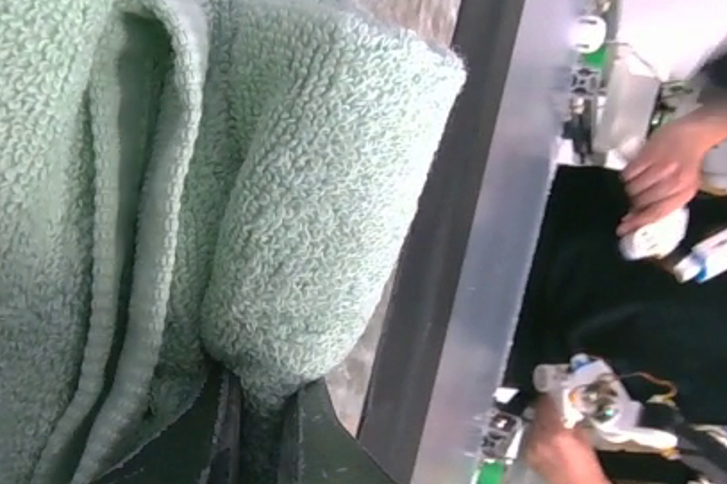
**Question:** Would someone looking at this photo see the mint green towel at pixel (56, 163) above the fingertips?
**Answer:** Yes.

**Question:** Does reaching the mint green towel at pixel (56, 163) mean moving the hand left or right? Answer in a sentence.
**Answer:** That's left.

